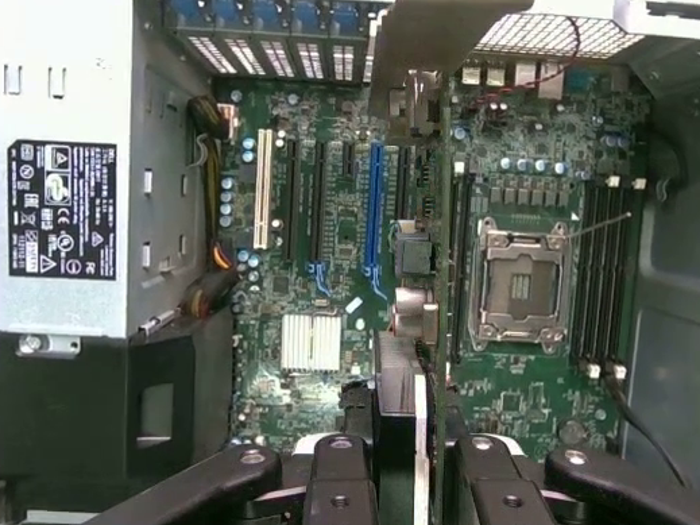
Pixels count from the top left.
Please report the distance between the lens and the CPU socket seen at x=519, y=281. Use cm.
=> 40.2 cm
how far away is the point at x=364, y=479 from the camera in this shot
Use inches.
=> 3.7 in
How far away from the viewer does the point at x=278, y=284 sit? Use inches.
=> 15.9 in
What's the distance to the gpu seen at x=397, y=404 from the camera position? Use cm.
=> 12.7 cm
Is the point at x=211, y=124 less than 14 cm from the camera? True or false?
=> false
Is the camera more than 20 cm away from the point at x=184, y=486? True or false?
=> false
